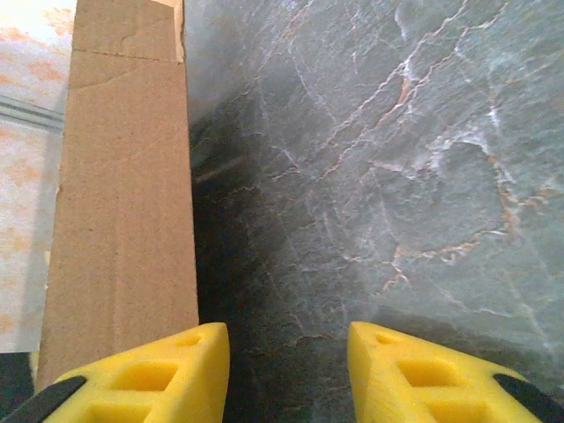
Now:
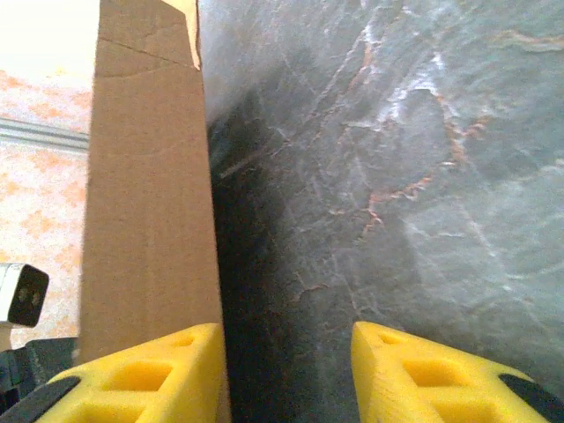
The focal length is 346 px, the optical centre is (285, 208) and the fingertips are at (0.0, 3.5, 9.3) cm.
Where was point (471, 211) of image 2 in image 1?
[523, 292]
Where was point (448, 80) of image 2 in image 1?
[504, 140]
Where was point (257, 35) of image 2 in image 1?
[266, 42]
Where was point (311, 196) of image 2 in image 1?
[320, 234]
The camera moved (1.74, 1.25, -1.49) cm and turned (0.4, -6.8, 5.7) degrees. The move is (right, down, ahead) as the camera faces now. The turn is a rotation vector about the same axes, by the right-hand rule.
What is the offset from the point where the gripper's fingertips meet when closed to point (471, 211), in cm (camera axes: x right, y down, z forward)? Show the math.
In image 1: (523, 292)
Lens distortion: small
Without the rotation = (523, 292) rotated by (-0.4, 6.8, -5.7) degrees = (598, 274)
Shift in x = 598 - 471 = 127 px
Pixels from centre = 598 - 285 = 313 px
Depth = (focal length * move right - pixels from centre * move ahead) / shift = (346 * 1.74 - 313 * (-1.49)) / 127 = (602.04 - (-466.37)) / 127 = 1068.41 / 127 = 8.4 cm
Right of the camera = (x - centre x) * depth / focal length = (471 - 285) * 8.4 / 346 = 4.5 cm
Down from the camera = (y - centre y) * depth / focal length = (211 - 208) * 8.4 / 346 = 0.1 cm
From the fingertips = (right, down, depth) - fingertips = (4.5, 0.1, 8.4) - (0.0, 3.5, 9.3) = (4.5, -3.4, -0.9) cm
Would the fingertips close on that exact spot? no
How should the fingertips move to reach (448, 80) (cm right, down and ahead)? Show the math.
In image 1: (504, 140)
Lens distortion: small
Without the rotation = (504, 140) rotated by (-0.4, 6.8, -5.7) degrees = (557, 111)
Shift in x = 557 - 448 = 109 px
Pixels from centre = 557 - 285 = 272 px
Depth = (focal length * move right - pixels from centre * move ahead) / shift = (346 * 1.74 - 272 * (-1.49)) / 109 = (602.04 - (-405.28)) / 109 = 1007.32 / 109 = 9.2 cm
Right of the camera = (x - centre x) * depth / focal length = (448 - 285) * 9.2 / 346 = 4.3 cm
Down from the camera = (y - centre y) * depth / focal length = (80 - 208) * 9.2 / 346 = -3.4 cm
From the fingertips = (right, down, depth) - fingertips = (4.3, -3.4, 9.2) - (0.0, 3.5, 9.3) = (4.3, -6.9, -0.1) cm
Would the fingertips close on that exact spot? no
